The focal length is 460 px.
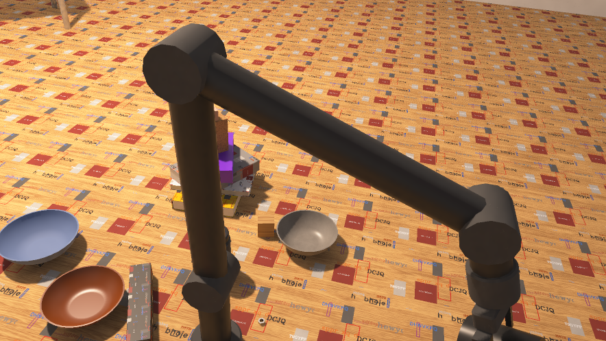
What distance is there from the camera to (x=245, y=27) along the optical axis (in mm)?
2454

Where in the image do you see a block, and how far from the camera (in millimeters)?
(265, 226), 1143 millimeters

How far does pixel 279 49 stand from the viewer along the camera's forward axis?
2.23 metres

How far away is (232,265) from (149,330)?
241mm

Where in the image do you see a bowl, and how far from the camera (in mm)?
(37, 237), 1109 mm

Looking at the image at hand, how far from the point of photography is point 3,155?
138.1 centimetres

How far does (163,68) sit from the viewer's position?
1.754 feet

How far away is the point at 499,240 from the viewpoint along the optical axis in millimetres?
580

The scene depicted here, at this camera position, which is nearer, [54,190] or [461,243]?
[461,243]

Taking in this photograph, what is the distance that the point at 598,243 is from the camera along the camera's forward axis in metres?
1.22

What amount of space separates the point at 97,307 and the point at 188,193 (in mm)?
473

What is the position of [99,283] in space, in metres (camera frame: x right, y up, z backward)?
(-0.442, -0.245, -1.001)

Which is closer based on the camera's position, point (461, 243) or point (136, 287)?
point (461, 243)

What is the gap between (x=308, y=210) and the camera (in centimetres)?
118.7

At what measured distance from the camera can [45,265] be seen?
104.7cm

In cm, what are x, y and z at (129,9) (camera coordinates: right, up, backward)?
(-97.0, 90.3, -259.0)

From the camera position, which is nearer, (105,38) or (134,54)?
(134,54)

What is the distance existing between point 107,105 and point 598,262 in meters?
1.60

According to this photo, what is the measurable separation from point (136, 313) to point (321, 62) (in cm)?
149.7
